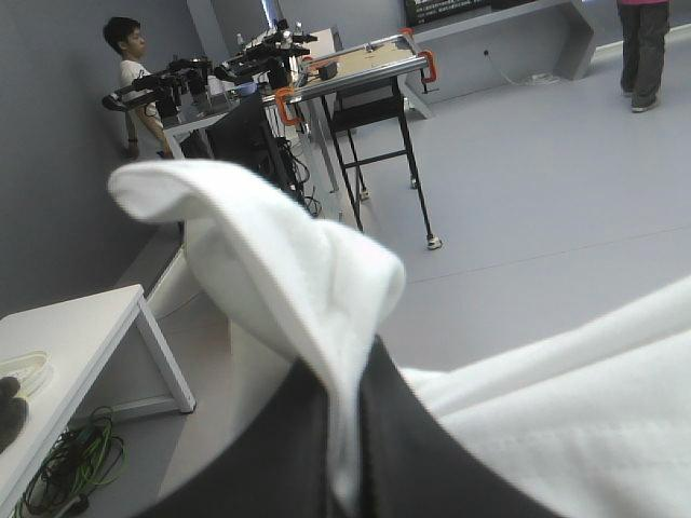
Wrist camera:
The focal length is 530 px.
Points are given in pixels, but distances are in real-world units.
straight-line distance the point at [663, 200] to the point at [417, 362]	1.70 m
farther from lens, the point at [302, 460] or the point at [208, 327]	the point at [208, 327]
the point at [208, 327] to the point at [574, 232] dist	2.02 m
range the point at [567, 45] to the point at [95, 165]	4.43 m
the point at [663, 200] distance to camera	2.88 m
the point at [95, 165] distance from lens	3.36 m
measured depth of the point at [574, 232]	2.81 m
